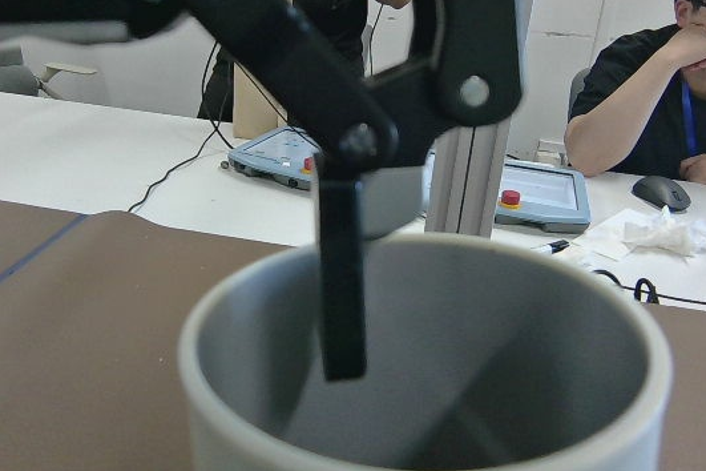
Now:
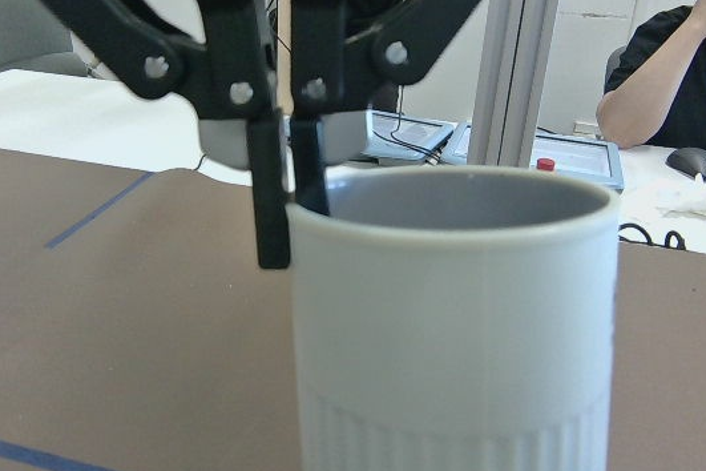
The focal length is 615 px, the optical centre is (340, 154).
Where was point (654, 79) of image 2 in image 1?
[625, 108]
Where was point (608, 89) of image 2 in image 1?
[573, 114]
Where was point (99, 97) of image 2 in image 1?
[44, 119]
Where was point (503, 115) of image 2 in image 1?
[466, 161]
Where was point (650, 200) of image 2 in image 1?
[617, 234]
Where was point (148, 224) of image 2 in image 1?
[72, 281]
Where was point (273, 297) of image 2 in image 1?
hidden
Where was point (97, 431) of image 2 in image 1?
out of view
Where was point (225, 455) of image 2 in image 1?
out of view
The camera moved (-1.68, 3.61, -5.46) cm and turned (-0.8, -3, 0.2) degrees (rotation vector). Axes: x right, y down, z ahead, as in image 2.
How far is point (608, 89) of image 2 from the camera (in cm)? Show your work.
In image 1: (573, 114)
Lens distortion: small
Without the rotation = (573, 114) rotated by (0.8, 3, -0.2) degrees = (611, 104)
Shift in y = 104 - 89 = 15 px
Pixels from centre = 104 - 154 = -50 px
Depth = (focal length × move down - pixels from centre × move ahead) / shift = (615 × 3.61 - (-50) × (-5.46)) / 15 = (2220.15 - 273) / 15 = 1947.15 / 15 = 129.8 cm
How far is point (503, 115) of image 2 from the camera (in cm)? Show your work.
In image 1: (466, 161)
Lens distortion: small
Without the rotation = (466, 161) rotated by (0.8, 3, -0.2) degrees = (500, 152)
Shift in y = 152 - 115 = 37 px
Pixels from centre = 152 - 154 = -2 px
Depth = (focal length × move down - pixels from centre × move ahead) / shift = (615 × 3.61 - (-2) × (-5.46)) / 37 = (2220.15 - 10.92) / 37 = 2209.23 / 37 = 59.7 cm
